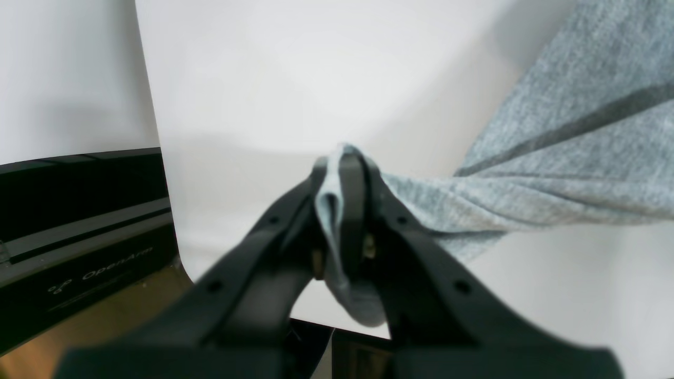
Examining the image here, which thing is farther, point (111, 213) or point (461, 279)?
point (111, 213)

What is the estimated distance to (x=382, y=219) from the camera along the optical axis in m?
0.090

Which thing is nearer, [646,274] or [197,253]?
[646,274]

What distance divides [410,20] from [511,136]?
90 millimetres

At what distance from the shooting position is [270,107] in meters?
0.221

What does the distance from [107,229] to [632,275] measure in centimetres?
129.9

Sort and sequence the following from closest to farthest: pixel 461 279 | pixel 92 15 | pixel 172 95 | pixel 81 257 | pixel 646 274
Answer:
pixel 461 279 → pixel 646 274 → pixel 172 95 → pixel 92 15 → pixel 81 257

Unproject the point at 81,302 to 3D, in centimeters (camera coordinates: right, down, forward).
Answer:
(-100.4, 42.3, 108.2)

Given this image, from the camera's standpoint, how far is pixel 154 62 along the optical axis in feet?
0.840

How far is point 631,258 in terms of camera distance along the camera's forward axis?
15.5 centimetres

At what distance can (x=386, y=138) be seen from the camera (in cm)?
19.2

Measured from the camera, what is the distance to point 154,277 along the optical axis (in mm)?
1363

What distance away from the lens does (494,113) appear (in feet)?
0.540

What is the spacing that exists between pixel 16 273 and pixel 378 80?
1154 millimetres

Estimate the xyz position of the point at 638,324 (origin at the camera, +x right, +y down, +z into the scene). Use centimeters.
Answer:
(16.9, 7.6, 16.0)

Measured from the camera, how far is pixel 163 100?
26.1 centimetres

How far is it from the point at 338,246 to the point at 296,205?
19 mm

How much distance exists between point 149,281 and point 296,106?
1518 millimetres

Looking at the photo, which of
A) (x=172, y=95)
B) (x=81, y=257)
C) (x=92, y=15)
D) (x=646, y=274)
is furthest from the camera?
(x=81, y=257)

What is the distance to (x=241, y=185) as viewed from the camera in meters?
0.248

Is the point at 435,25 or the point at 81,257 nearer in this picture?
the point at 435,25

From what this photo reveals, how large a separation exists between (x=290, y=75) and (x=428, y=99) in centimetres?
10.0

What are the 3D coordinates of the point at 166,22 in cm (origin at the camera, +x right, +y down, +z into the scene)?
(-15.0, -14.5, 24.1)
